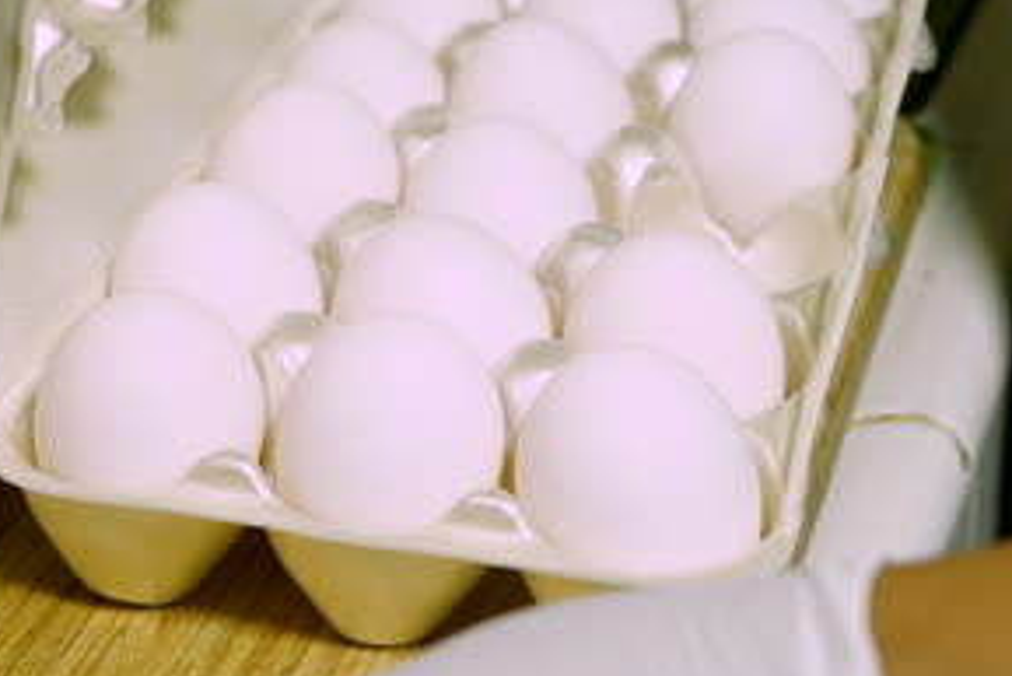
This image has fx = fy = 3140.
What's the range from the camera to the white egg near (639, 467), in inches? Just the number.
21.6
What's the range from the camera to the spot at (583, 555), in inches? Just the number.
21.9
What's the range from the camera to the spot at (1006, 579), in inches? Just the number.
16.7
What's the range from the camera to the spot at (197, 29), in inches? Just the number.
26.4
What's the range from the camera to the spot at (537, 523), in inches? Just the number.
22.1
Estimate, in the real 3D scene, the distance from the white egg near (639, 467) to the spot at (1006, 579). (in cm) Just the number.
13.4
